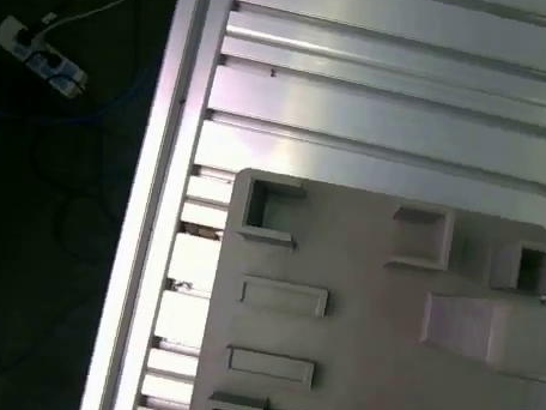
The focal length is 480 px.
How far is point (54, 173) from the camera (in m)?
1.14
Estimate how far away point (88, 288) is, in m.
1.13
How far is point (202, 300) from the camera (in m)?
0.32
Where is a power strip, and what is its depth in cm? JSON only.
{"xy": [62, 74], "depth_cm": 113.2}
